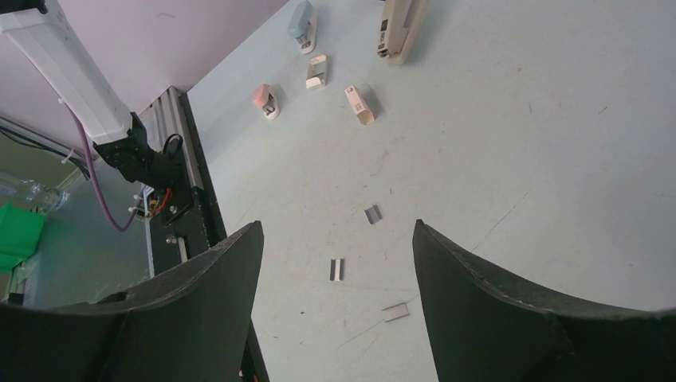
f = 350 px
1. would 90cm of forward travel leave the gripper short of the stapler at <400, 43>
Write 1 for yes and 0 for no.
0
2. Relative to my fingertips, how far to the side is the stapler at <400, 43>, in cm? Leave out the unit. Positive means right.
+8.6
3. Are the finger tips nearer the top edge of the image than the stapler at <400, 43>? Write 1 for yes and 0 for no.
0
